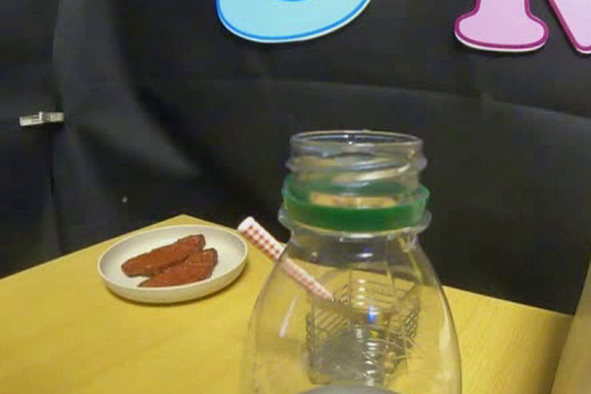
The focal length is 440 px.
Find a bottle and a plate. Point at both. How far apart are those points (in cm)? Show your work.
Bottle: at (350, 365), depth ~ 9.2 cm
Plate: at (143, 242), depth ~ 63.7 cm
Difference in the image plane ~ 33.1 cm
Depth difference = 63.7 - 9.2 = 54.5 cm
Straight-line distance = sqrt(difference in the image plane**2 + depth difference**2) = sqrt(33.1**2 + 54.5**2) = 63.8 cm
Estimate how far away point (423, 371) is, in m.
0.096
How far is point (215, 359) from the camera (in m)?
0.391
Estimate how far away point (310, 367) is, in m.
0.093
